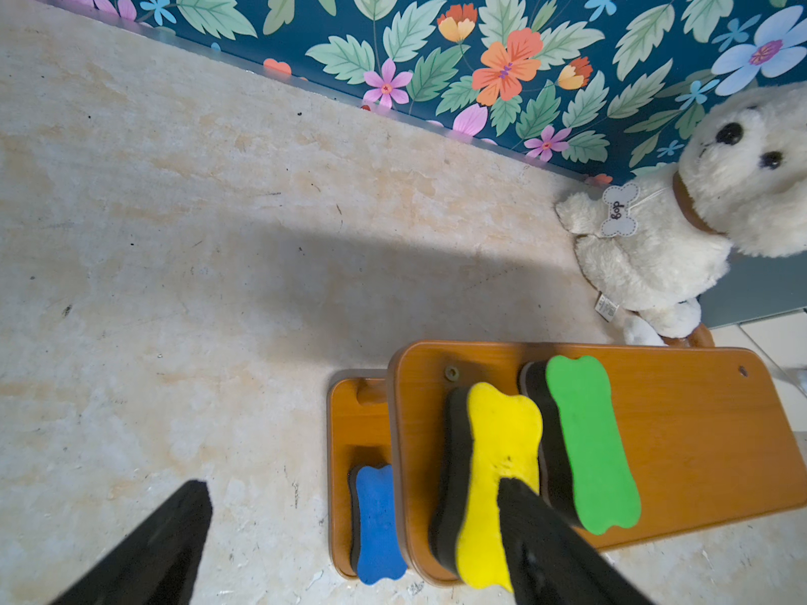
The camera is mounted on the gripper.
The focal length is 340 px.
Prompt: Shift the hand to face the large white plush dog: how much over and up or down, in centimeters?
Response: Right 33.6 cm, up 4.1 cm

Prompt: Compute the distance along the gripper's forward axis from the finger tips to the large white plush dog. [centimeters]
Response: 23.0 cm

